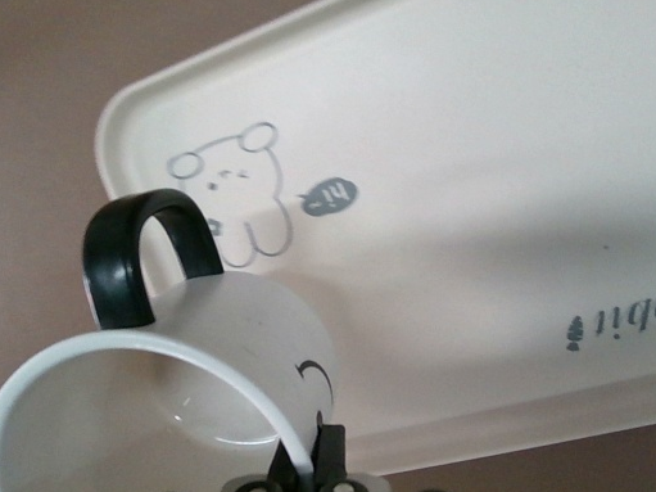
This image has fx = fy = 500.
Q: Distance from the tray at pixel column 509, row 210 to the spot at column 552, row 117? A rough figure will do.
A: 4 centimeters
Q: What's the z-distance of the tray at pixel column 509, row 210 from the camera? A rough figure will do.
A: 22 centimeters
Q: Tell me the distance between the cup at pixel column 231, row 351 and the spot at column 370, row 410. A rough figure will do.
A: 14 centimeters
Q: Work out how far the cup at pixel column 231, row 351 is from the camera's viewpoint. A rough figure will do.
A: 13 centimeters
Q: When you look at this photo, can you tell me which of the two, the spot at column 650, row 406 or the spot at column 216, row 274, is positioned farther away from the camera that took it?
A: The spot at column 650, row 406
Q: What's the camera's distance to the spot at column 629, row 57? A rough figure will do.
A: 20 centimeters
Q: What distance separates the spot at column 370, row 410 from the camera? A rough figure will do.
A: 25 centimeters
